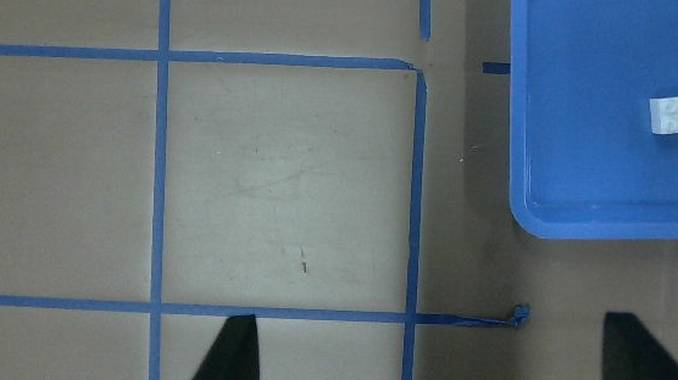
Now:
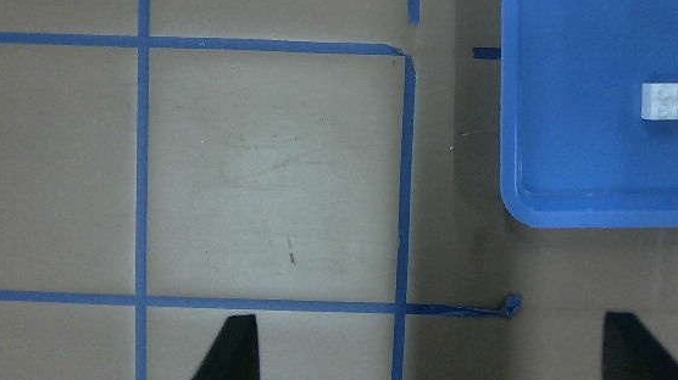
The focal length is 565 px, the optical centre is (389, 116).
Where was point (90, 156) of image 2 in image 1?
[109, 166]
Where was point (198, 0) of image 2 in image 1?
[216, 15]
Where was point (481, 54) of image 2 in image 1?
[490, 68]
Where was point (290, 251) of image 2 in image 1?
[303, 260]
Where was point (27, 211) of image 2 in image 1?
[47, 219]
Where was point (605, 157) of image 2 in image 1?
[612, 170]
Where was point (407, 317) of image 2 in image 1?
[417, 327]
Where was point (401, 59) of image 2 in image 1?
[413, 73]
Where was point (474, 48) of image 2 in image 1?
[484, 63]
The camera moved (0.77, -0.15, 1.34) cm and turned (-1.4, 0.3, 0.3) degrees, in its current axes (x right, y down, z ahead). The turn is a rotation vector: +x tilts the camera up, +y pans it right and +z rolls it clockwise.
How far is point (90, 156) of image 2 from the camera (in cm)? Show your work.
Same point in image 1: (109, 166)
Lens distortion: small
With the camera's turn undone = (109, 166) rotated by (1.4, -0.3, -0.3) degrees = (106, 154)
Disparity in x = 106 - 90 = 16 px
Pixels from centre = 106 - 389 = -283 px
Depth = (focal length * move right - pixels from centre * move ahead) / disparity = (565 * 0.77 - (-283) * 1.34) / 16 = (435.05 - (-379.22)) / 16 = 814.27 / 16 = 50.9 cm
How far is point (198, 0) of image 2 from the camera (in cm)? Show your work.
Same point in image 1: (216, 15)
Lens distortion: small
With the camera's turn undone = (216, 15) rotated by (1.4, -0.3, -0.3) degrees = (211, 1)
Disparity in x = 211 - 198 = 13 px
Pixels from centre = 211 - 389 = -178 px
Depth = (focal length * move right - pixels from centre * move ahead) / disparity = (565 * 0.77 - (-178) * 1.34) / 13 = (435.05 - (-238.52)) / 13 = 673.57 / 13 = 51.8 cm
